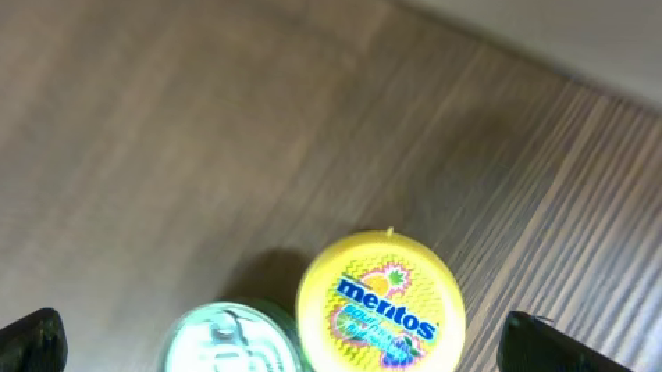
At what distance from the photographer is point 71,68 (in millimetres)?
285

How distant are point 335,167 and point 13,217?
21.8 centimetres

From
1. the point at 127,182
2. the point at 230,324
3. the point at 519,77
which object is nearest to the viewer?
the point at 230,324

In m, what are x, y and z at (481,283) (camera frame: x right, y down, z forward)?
(0.075, 0.049, 0.238)

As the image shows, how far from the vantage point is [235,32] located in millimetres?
271

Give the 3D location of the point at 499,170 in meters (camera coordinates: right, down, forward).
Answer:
(0.086, -0.009, 0.243)

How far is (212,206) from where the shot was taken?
0.261 meters

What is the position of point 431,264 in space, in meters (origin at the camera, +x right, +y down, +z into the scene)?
(0.033, 0.026, 0.154)

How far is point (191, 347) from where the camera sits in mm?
224

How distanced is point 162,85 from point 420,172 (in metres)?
0.167

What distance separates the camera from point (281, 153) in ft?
0.850

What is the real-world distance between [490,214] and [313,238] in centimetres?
9.2

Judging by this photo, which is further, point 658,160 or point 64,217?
point 64,217

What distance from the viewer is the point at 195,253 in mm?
260

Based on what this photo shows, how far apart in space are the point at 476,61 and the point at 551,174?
0.230ft

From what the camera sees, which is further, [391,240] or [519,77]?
[519,77]

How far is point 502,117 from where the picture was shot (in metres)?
0.245

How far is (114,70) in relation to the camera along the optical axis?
0.280m

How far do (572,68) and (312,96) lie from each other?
0.447 ft

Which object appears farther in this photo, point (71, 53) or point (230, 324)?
point (71, 53)

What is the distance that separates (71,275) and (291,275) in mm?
142

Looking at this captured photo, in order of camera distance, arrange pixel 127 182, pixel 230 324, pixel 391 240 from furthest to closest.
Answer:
pixel 127 182 → pixel 230 324 → pixel 391 240

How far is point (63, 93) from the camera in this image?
0.284m
